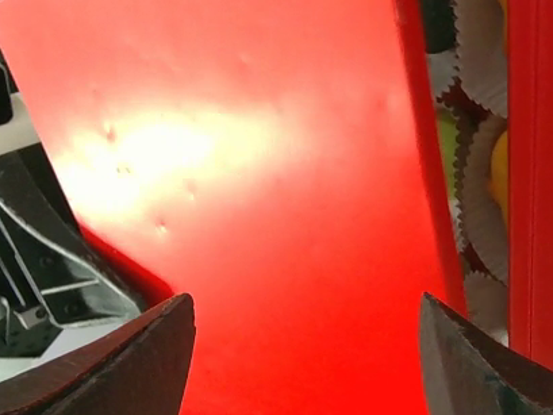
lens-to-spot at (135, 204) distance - 23.9 centimetres
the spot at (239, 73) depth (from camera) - 17.1 centimetres
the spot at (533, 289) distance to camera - 18.2 centimetres
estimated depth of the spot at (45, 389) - 8.3 centimetres
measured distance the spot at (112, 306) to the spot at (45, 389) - 20.6 centimetres
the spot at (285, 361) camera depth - 22.2 centimetres
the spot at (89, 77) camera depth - 21.9 centimetres
